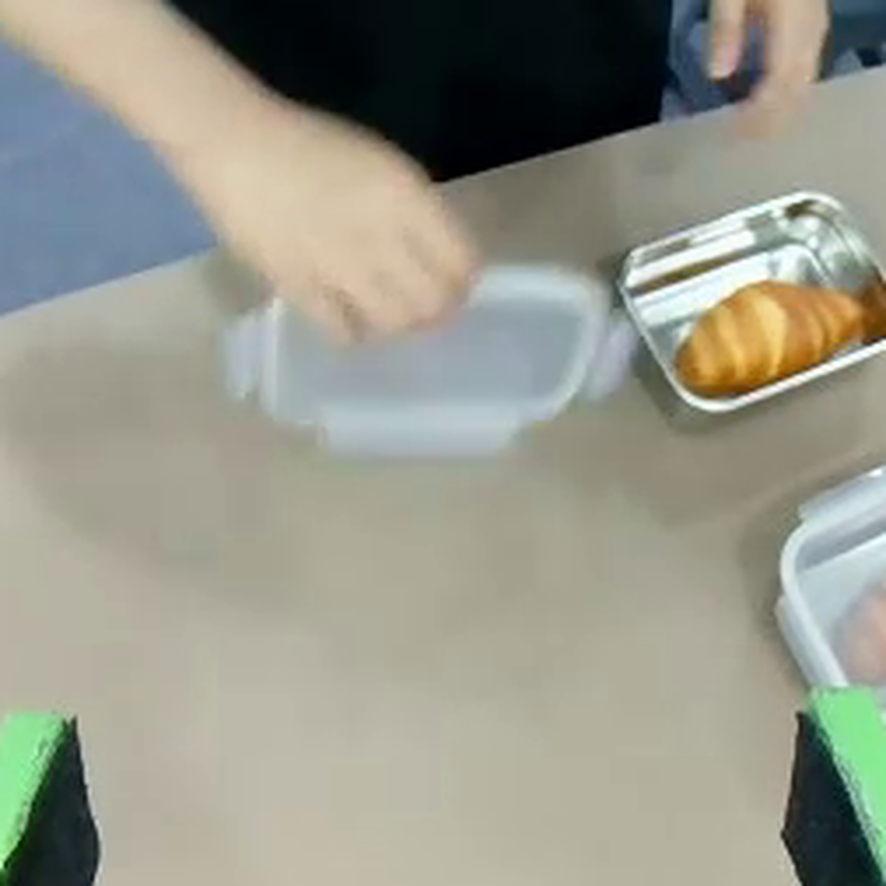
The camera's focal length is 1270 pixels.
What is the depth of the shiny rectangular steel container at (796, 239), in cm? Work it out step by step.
Real size: about 12.6 cm
Edges: (729, 215), (798, 388)
Size in pixels = sqrt((798 - 729)^2 + (388 - 215)^2) = 186 px
Distance from the camera = focal length * real size / size in pixels = 1270 * 12.6 / 186 = 86.0 cm
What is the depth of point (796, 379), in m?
0.789
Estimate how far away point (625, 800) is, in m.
0.716
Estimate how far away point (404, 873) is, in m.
0.687
